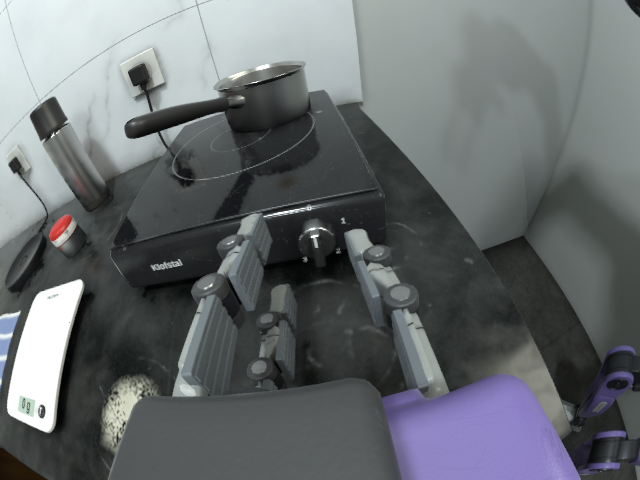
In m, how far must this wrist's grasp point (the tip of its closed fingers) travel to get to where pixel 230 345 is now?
0.077

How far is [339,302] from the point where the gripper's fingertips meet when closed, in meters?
0.079

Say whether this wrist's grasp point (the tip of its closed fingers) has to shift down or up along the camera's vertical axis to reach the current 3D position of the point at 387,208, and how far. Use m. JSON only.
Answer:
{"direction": "up", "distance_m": 0.054}

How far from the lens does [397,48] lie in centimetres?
45.6

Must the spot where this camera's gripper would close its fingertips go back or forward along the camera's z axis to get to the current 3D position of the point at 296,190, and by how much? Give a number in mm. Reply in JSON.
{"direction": "forward", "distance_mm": 74}

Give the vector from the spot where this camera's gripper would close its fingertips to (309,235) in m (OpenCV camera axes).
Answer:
(-0.005, -0.022, 0.049)

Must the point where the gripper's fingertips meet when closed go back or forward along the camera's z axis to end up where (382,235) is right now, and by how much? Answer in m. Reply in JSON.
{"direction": "forward", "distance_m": 0.084}

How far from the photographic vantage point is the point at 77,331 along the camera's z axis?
22.7 centimetres

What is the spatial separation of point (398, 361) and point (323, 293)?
88 mm

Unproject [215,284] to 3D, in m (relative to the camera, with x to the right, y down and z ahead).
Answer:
(-0.039, 0.016, 0.092)

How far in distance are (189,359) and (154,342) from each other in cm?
21.1

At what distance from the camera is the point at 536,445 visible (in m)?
0.021

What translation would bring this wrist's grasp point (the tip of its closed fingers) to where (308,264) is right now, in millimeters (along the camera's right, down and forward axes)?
(-8, 5, 100)

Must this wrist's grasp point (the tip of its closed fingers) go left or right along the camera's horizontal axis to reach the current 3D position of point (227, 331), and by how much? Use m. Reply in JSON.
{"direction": "left", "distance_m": 0.030}

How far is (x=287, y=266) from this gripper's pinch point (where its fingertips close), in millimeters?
106

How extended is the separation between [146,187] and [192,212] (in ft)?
0.420

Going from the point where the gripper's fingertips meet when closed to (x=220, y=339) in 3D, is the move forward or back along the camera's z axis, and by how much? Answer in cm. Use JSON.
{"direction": "back", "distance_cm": 7.5}

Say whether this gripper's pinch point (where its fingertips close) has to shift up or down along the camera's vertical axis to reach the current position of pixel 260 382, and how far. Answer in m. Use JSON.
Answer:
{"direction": "down", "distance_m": 0.049}

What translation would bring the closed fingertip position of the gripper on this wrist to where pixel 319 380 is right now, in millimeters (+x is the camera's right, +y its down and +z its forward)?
(2, 86, 25)

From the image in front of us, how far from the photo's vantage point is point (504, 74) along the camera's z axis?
50.8 centimetres
